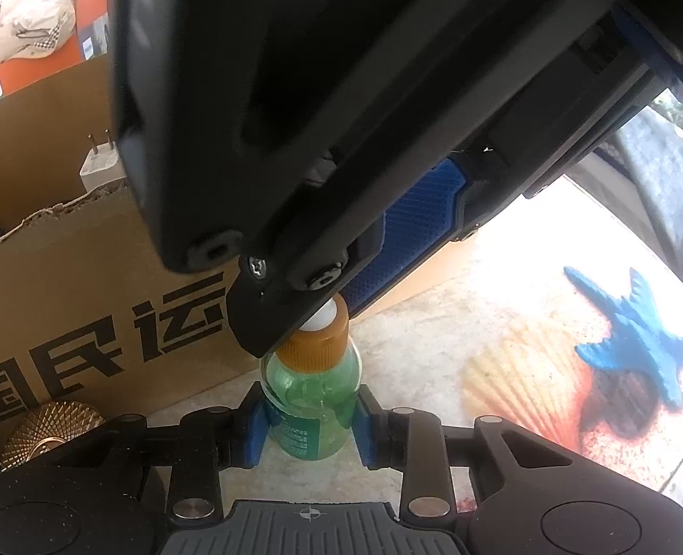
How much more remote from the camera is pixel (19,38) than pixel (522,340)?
about 502 millimetres
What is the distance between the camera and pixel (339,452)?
about 147 millimetres
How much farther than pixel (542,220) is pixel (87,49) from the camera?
about 580 millimetres
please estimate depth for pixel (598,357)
about 181 millimetres
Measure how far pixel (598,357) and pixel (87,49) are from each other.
about 1302 millimetres
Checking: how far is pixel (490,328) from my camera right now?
about 193 millimetres
